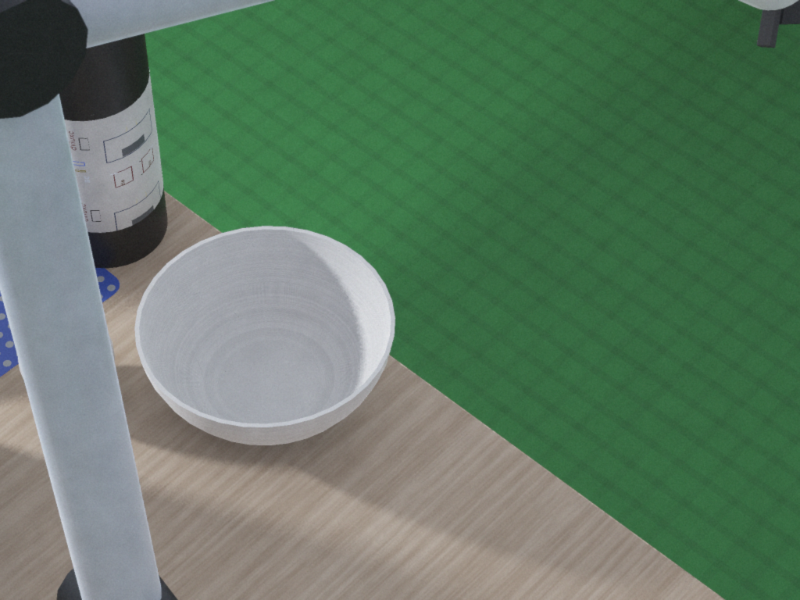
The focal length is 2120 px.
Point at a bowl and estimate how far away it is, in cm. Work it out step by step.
Location: (265, 333)
Endpoints: (150, 381), (386, 286)
Span in pixels = √((386 - 150)² + (381 - 286)²) = 254 px
True span ≈ 17.9 cm
Distance = focal length · true span / span in pixels = 2120 · 17.9 / 254 = 149.4 cm
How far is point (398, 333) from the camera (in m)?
2.614
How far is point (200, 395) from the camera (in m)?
1.494
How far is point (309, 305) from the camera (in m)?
1.533
